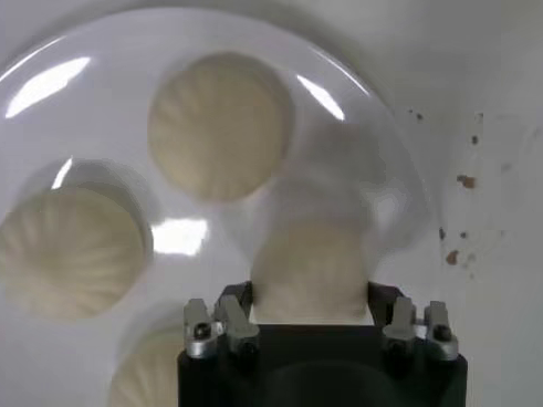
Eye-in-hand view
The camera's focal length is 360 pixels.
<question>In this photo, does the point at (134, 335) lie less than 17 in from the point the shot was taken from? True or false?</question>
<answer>true</answer>
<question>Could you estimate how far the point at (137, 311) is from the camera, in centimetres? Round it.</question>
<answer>Depth: 25 cm.</answer>
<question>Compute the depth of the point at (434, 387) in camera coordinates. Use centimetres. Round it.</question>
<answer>13 cm.</answer>
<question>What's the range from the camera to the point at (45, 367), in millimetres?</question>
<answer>253 mm from the camera.</answer>
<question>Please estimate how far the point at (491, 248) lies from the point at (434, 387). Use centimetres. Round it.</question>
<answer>I get 17 cm.</answer>
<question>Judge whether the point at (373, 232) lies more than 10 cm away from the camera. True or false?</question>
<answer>true</answer>
